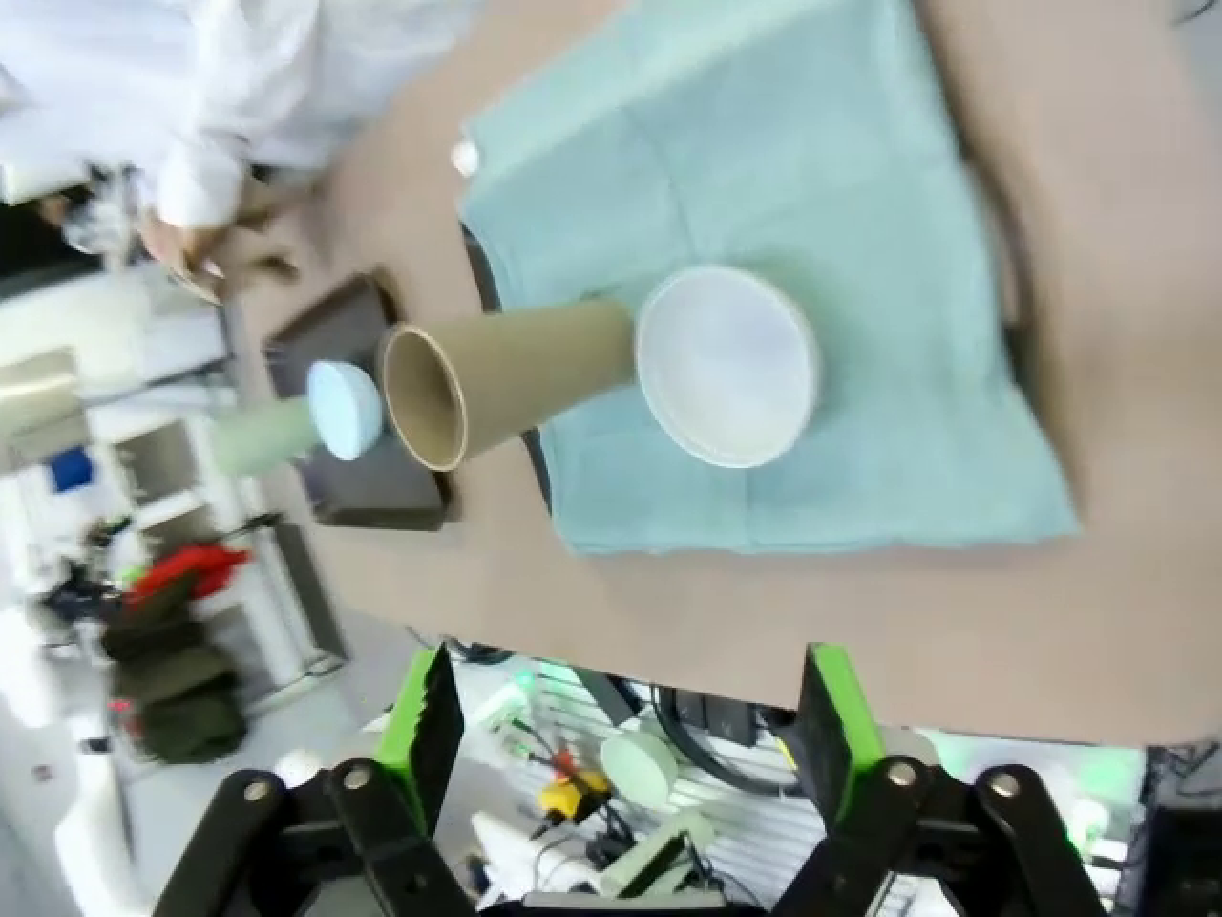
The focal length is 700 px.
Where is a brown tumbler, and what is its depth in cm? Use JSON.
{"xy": [468, 383], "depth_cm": 36.9}
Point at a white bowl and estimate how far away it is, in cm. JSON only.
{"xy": [728, 352], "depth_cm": 42.6}
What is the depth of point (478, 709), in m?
1.007
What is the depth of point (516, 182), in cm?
47.7
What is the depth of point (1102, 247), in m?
0.267
